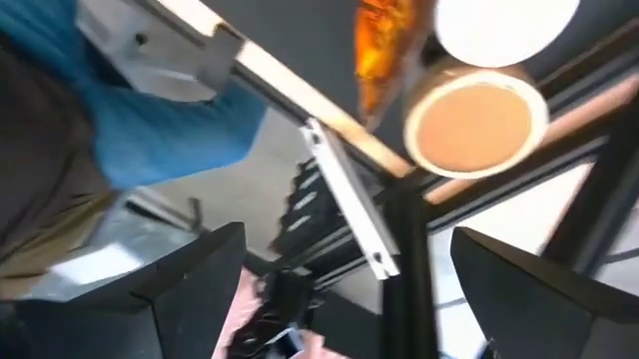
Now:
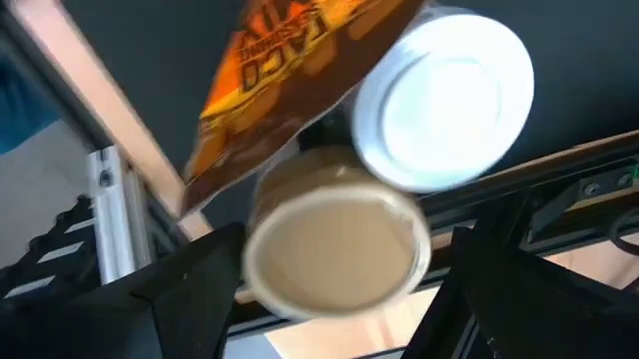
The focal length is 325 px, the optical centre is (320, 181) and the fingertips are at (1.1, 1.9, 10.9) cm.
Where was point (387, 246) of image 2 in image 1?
[502, 109]
